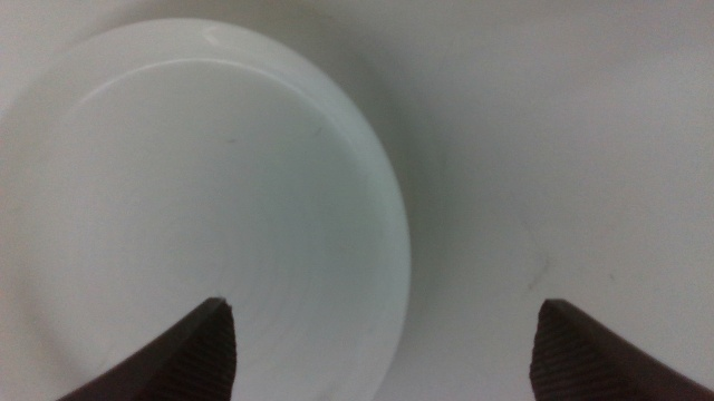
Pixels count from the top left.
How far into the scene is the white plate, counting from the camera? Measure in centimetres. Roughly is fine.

20 cm

